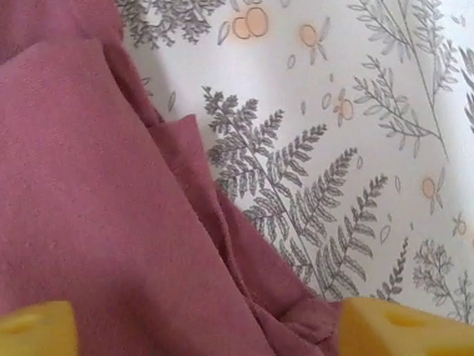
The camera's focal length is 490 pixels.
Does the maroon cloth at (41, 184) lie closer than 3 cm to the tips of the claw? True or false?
False
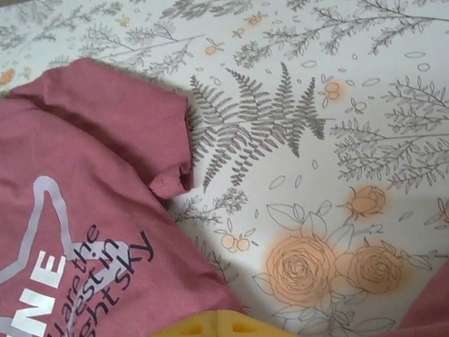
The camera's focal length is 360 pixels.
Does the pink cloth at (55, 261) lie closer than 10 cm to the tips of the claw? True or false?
False
